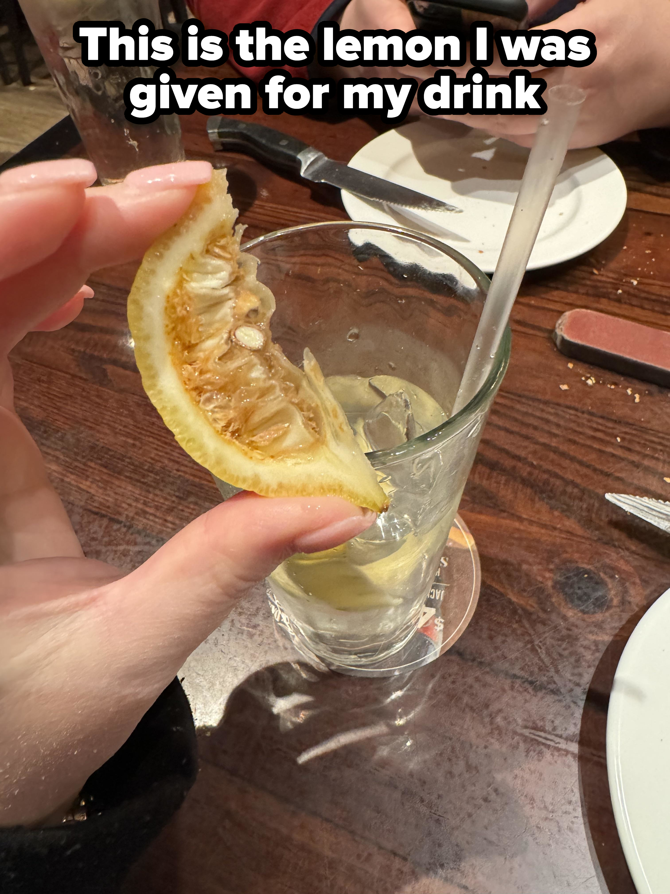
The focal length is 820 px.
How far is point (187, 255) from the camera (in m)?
0.202
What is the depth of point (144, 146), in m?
0.437
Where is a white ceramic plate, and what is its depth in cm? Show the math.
Location: (489, 192)
Edge pixels: (350, 165), (621, 216)
Size in the image = sqrt((621 - 350)^2 + (216 - 165)^2) = 276 px
Actual size ≈ 14.6 cm
Depth = focal length * actual size / size in the image = 820 * 14.6 / 276 = 43.4 cm
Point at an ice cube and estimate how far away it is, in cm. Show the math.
Location: (389, 422)
Edge pixels: (372, 448), (407, 396)
Size in the image = sqrt((407 - 372)^2 + (448 - 396)^2) = 63 px
Actual size ≈ 2.2 cm
Depth = focal length * actual size / size in the image = 820 * 2.2 / 63 = 28.6 cm
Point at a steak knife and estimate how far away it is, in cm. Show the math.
Location: (313, 163)
Edge pixels: (207, 124), (459, 212)
Size in the image = sqrt((459 - 207)^2 + (212 - 124)^2) = 267 px
Actual size ≈ 14.3 cm
Depth = focal length * actual size / size in the image = 820 * 14.3 / 267 = 43.9 cm
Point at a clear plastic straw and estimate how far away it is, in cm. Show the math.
Location: (521, 234)
Edge pixels: (454, 414), (572, 87)
Size in the image = sqrt((572 - 454)^2 + (414 - 87)^2) = 348 px
Actual size ≈ 9.3 cm
Depth = focal length * actual size / size in the image = 820 * 9.3 / 348 = 21.9 cm
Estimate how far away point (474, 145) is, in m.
0.470
